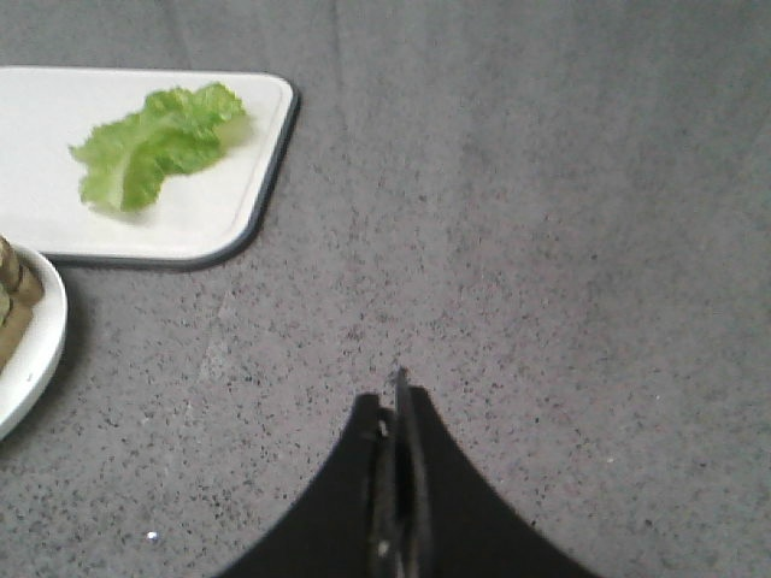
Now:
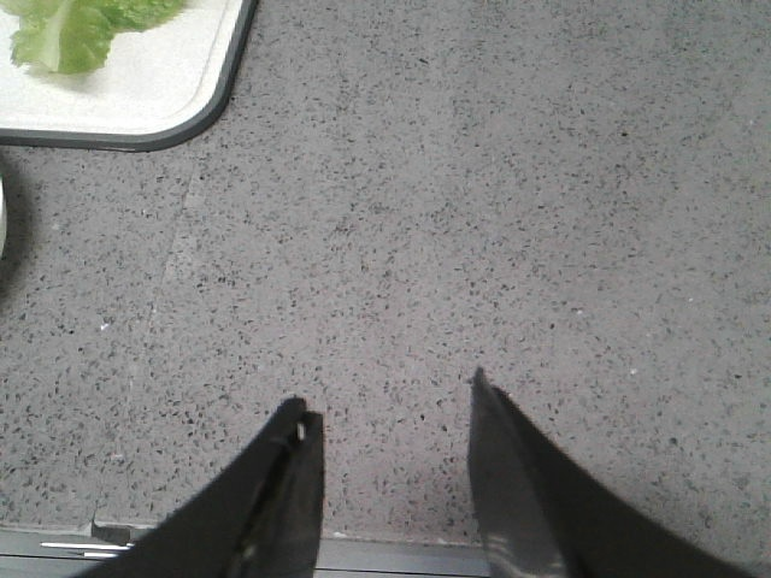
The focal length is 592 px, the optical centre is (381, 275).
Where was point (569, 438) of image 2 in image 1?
[554, 520]
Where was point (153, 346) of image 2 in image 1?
[187, 437]
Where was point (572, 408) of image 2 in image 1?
[557, 493]
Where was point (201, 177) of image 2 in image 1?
[233, 292]
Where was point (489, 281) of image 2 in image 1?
[481, 380]
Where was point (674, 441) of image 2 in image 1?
[648, 522]
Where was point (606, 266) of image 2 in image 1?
[583, 368]
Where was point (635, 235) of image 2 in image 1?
[607, 341]
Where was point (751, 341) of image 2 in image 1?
[713, 433]
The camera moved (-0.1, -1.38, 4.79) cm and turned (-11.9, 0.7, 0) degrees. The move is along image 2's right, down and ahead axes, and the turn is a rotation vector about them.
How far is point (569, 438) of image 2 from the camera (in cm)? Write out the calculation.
Match in image 1: (554, 520)
Lens distortion: small
Corrected for the turn = (554, 520) rotated by (11.9, -0.7, 0) degrees = (536, 385)
Parallax in y = 385 - 438 = -53 px
Pixels from centre = 385 - 275 = 110 px
Depth = (focal length · move down - pixels from centre · move ahead) / parallax = (592 · (-1.38) - 110 · 4.79) / (-53) = (-816.96 - 526.9) / (-53) = -1343.86 / (-53) = 25.4 cm
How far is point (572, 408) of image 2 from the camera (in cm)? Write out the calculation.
Match in image 1: (557, 493)
Lens distortion: small
Corrected for the turn = (557, 493) rotated by (11.9, -0.7, 0) degrees = (540, 361)
Parallax in y = 361 - 408 = -47 px
Pixels from centre = 361 - 275 = 86 px
Depth = (focal length · move down - pixels from centre · move ahead) / parallax = (592 · (-1.38) - 86 · 4.79) / (-47) = (-816.96 - 411.94) / (-47) = -1228.9 / (-47) = 26.1 cm
